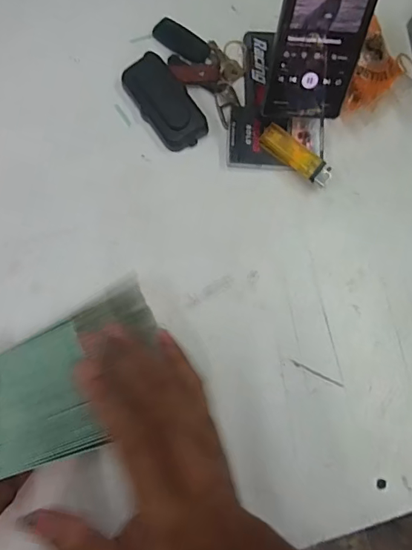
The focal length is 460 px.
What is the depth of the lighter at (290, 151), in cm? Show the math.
Endpoints: (262, 131), (328, 180)
Physical size ≈ 8.3 cm
Size in pixels = √((328 − 262)² + (180 − 131)²) = 82 px
Depth = focal length × physical size ÷ size in pixels = 460 × 8.3 ÷ 82 = 46.6 cm
